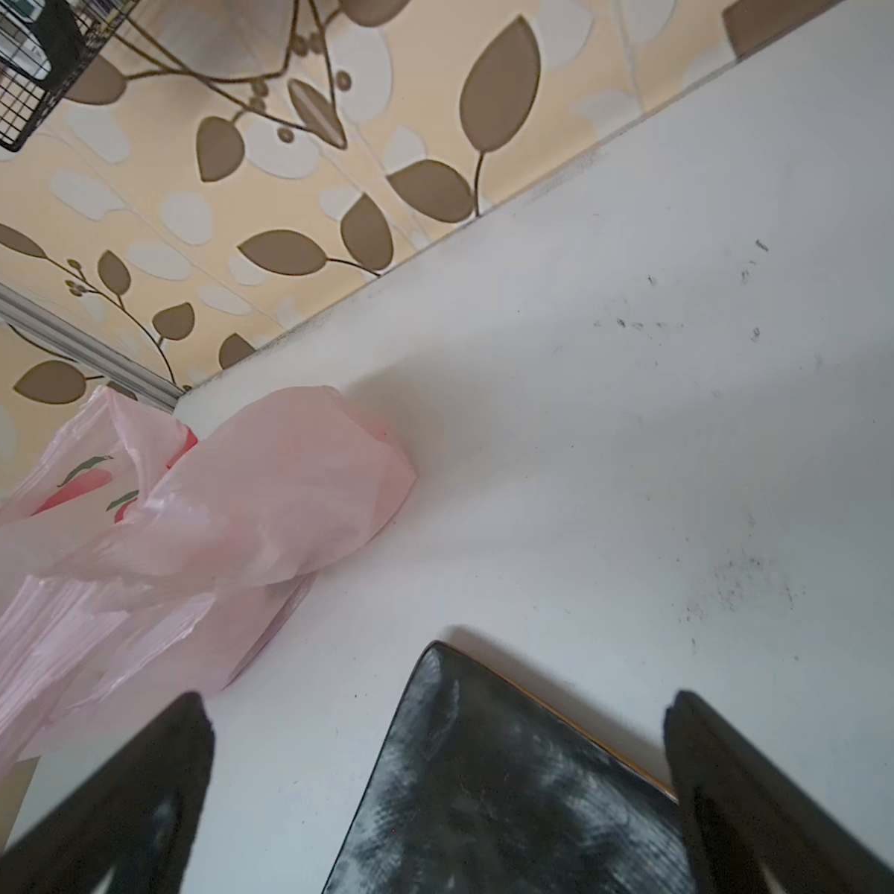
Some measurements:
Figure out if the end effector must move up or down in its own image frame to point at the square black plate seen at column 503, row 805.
Down.
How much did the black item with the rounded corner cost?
I can't tell its price from the photo.
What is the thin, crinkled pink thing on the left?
It is a pink plastic bag.
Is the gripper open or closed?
It's open.
